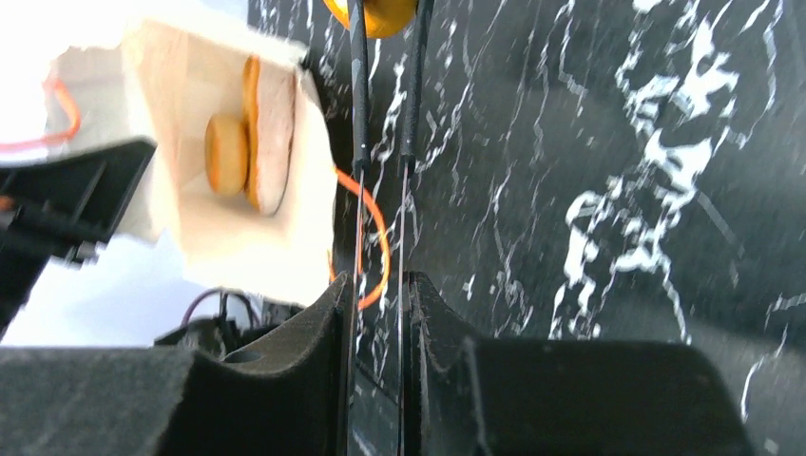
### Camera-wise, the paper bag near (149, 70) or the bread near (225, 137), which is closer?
the paper bag

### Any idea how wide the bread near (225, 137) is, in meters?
0.042 meters

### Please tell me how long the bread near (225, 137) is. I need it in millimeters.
80 millimeters

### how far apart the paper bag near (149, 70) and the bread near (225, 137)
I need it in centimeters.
9.8 centimeters

